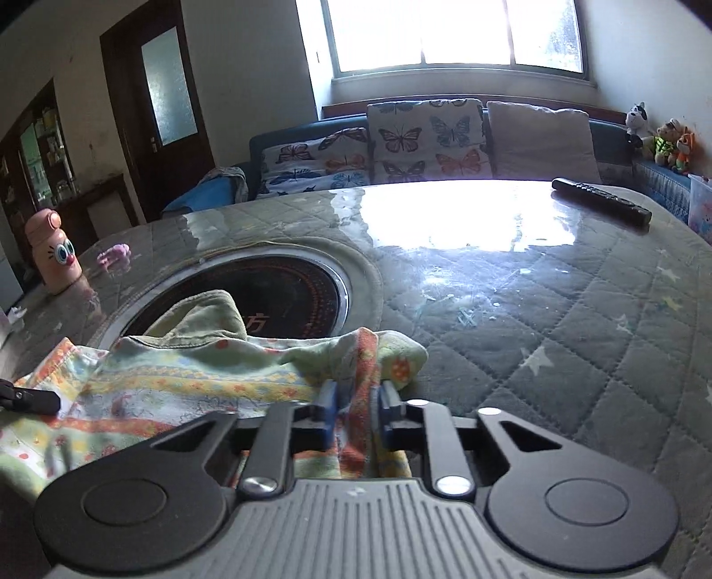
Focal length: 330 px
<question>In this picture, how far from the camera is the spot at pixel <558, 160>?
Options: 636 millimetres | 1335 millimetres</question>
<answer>1335 millimetres</answer>
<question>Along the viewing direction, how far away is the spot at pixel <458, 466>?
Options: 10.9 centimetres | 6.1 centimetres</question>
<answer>6.1 centimetres</answer>
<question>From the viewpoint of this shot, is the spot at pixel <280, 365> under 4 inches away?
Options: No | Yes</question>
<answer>No</answer>
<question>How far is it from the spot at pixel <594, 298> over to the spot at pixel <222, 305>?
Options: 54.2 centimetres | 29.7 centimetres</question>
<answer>29.7 centimetres</answer>
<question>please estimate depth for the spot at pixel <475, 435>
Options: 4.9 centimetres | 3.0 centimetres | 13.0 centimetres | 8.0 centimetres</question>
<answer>8.0 centimetres</answer>
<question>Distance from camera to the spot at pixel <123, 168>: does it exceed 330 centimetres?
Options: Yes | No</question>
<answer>No</answer>
